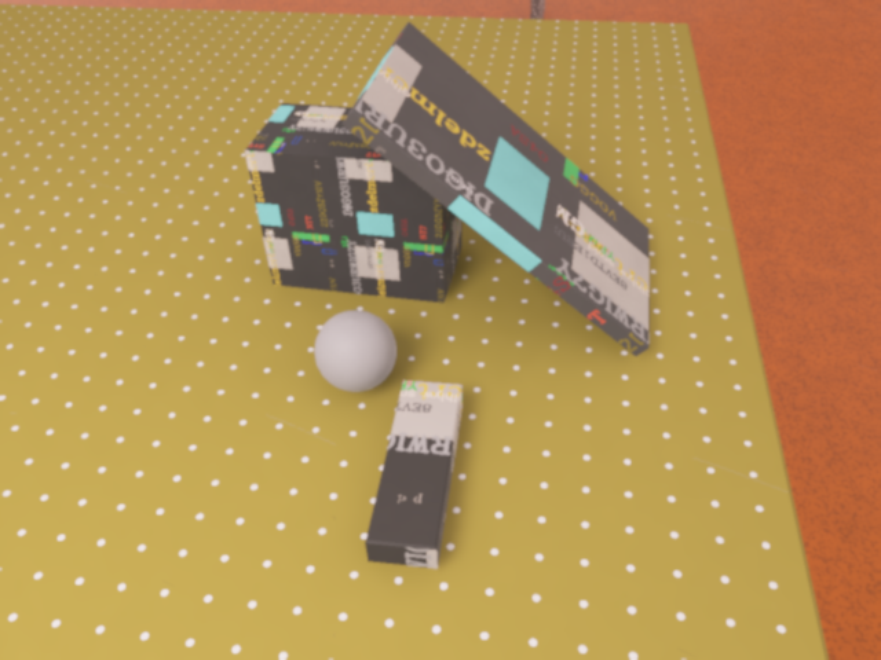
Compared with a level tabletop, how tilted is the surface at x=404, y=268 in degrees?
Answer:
90
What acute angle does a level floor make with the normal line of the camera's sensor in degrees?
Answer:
41
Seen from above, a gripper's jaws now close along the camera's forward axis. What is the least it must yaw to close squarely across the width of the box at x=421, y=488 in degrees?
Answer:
82
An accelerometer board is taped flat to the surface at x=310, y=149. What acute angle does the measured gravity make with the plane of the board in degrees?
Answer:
88
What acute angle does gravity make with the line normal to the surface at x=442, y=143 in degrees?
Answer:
40
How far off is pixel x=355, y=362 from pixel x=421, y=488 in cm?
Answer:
6.2
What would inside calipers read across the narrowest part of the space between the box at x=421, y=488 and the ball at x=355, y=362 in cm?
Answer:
0.8
